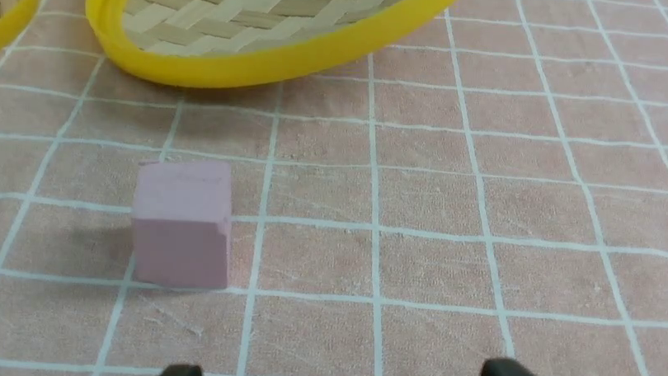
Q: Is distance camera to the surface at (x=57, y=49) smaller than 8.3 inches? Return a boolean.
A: false
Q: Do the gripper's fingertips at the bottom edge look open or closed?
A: Open, spread apart
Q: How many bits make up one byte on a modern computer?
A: Eight bits
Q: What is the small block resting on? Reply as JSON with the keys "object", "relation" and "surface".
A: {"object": "block", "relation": "on", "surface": "surface with a grid pattern"}
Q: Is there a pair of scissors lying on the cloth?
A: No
